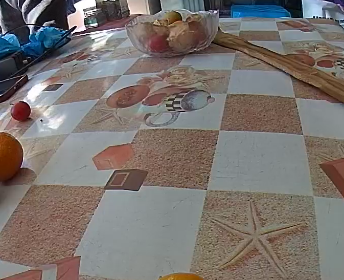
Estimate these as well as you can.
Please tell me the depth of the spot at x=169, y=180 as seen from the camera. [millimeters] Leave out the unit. 190
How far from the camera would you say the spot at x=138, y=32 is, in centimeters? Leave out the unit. 39.5
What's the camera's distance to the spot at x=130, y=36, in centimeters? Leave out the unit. 40.8
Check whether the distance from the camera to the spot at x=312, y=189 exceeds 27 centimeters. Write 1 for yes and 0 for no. 0
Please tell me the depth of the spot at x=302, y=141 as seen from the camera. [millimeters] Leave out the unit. 208
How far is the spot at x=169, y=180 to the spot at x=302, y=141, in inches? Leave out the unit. 3.8
